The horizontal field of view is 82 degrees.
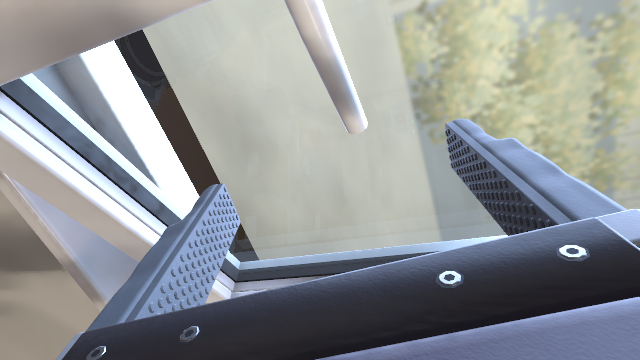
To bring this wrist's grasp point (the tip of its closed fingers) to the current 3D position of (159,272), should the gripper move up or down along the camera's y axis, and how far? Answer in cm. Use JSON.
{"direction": "down", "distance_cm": 3.3}

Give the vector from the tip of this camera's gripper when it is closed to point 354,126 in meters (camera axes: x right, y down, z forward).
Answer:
(0.014, -0.032, 0.050)

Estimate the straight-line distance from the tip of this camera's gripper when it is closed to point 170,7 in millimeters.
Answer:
158

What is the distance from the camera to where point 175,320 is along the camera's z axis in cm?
7.8

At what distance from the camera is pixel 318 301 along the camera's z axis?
70 millimetres

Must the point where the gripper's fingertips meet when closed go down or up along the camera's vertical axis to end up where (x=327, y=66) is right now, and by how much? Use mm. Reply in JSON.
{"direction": "up", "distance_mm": 59}

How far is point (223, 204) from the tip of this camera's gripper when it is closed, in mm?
57

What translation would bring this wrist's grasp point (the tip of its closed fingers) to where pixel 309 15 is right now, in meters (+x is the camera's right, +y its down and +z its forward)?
(-0.013, -0.077, -0.006)

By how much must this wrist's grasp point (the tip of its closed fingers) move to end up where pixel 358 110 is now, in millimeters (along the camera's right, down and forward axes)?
(16, -41, 43)

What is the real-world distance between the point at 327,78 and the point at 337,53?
1.5cm

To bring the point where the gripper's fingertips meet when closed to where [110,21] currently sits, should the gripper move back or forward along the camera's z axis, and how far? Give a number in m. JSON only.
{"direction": "forward", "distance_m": 0.063}

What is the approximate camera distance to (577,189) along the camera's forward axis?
96mm

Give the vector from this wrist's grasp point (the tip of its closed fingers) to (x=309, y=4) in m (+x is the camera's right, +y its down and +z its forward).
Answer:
(-0.013, -0.081, -0.009)

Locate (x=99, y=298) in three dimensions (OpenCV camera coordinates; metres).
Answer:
(-0.314, 0.169, 0.529)

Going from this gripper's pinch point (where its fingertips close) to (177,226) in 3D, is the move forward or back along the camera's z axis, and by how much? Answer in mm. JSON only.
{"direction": "back", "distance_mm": 34}

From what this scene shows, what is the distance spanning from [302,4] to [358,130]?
8.8cm

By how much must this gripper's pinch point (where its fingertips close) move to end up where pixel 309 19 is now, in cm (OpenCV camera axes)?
(-1.3, -7.6, -0.4)

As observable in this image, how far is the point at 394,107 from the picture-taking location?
2.157 meters

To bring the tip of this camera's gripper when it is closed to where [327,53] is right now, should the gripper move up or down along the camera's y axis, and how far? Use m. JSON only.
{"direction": "up", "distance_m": 0.064}
